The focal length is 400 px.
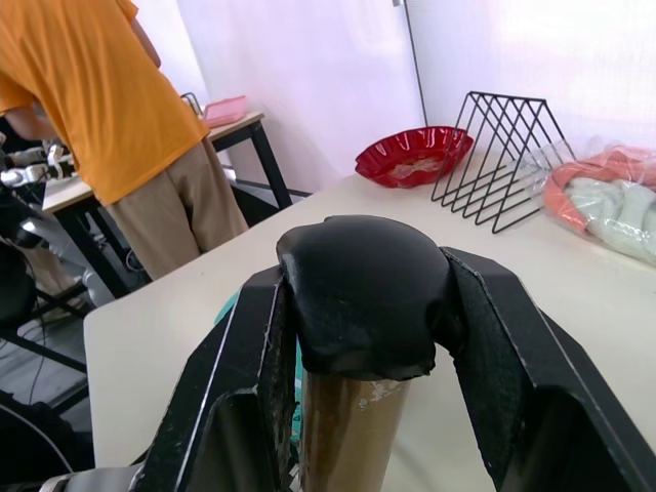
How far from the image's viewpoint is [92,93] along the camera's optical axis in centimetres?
99.5

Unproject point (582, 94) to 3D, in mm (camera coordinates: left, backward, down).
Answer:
(-402, -619, -232)

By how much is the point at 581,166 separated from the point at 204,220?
3.478 ft

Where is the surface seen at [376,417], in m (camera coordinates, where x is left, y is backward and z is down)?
(-0.012, -0.093, 0.041)

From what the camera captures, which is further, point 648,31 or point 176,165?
point 176,165

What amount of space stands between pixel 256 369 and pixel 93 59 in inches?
46.36

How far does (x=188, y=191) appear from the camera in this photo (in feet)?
4.03

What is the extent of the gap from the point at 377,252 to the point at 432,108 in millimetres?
910

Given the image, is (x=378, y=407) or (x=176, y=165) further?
(x=176, y=165)

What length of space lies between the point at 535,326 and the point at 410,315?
21mm

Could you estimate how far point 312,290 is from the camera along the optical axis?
0.08 m

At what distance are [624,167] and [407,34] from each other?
586 mm

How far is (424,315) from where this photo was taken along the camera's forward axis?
0.249 ft

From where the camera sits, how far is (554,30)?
24.17 inches

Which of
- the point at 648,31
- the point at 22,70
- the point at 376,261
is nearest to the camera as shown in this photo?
the point at 376,261

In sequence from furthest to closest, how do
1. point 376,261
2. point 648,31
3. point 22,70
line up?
1. point 22,70
2. point 648,31
3. point 376,261

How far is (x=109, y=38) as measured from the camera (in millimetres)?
982

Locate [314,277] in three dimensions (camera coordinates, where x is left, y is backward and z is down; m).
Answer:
(0.003, -0.079, 0.007)

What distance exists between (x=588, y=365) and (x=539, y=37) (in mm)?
739

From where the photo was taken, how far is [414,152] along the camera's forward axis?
0.85m

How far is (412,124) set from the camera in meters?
1.02

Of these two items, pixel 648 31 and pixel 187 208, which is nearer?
pixel 648 31

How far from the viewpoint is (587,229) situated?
18.90 inches
